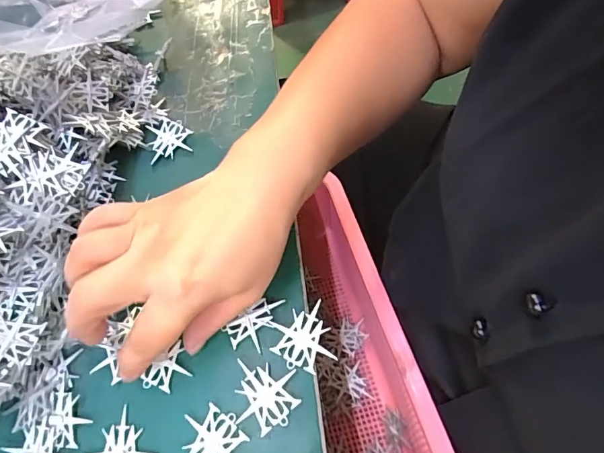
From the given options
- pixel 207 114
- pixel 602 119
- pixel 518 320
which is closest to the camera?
pixel 602 119

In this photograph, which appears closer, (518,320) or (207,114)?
(518,320)

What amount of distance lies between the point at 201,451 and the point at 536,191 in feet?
0.690

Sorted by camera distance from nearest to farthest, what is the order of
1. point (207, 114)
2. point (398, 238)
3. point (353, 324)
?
point (207, 114) → point (398, 238) → point (353, 324)

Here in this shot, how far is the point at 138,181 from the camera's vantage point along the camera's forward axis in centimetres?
30.8

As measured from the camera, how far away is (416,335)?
33.0 cm

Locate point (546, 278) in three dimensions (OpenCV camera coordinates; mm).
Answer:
(93, 19, 184)

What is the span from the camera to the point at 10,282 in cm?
24.7

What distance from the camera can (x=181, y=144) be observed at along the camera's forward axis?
32.0 cm

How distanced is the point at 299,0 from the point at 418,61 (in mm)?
1257

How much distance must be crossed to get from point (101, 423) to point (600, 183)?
10.66 inches

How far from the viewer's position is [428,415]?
31.9 cm

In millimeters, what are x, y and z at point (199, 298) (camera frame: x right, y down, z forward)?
(-51, 34, 207)

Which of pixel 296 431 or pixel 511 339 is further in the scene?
pixel 296 431

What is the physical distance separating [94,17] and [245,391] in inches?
12.03

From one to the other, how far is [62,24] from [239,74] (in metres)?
0.153

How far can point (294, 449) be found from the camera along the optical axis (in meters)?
0.242

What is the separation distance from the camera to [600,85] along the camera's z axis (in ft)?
0.576

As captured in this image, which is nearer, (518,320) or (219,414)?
(518,320)

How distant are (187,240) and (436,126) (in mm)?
367

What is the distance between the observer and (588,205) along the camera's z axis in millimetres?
174

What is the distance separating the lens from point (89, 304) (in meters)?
0.199

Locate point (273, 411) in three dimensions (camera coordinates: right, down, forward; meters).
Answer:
(-0.018, 0.101, 0.248)
